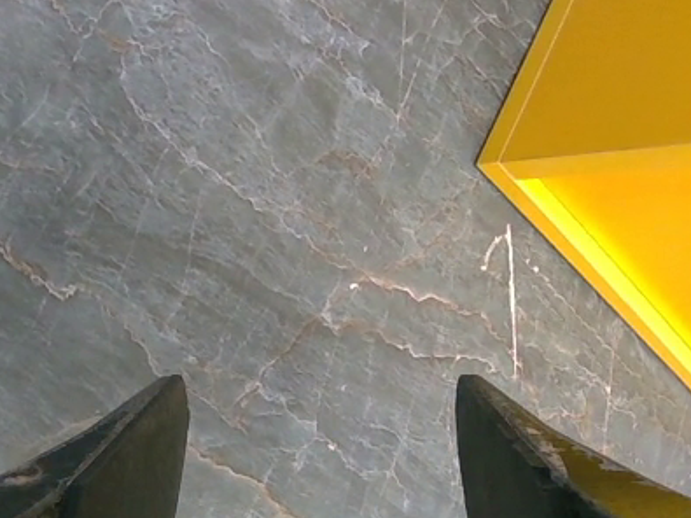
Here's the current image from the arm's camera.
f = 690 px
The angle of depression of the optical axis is 53 deg.
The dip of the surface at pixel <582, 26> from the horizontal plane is 90 deg.
